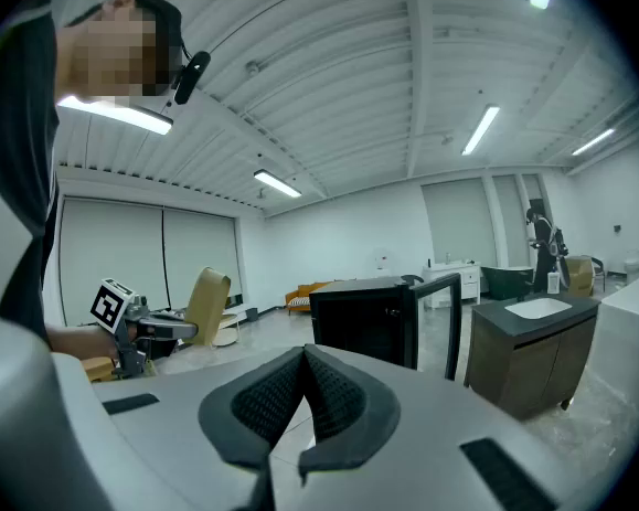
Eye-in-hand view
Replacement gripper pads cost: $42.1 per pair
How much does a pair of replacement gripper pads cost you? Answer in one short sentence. A pair of replacement gripper pads costs $42.1.
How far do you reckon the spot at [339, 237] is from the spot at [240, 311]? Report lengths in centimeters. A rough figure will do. Somewhere around 292cm.
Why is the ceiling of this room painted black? It's white, not black.
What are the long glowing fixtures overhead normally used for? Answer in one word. Lighting
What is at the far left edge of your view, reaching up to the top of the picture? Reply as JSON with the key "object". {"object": "person"}
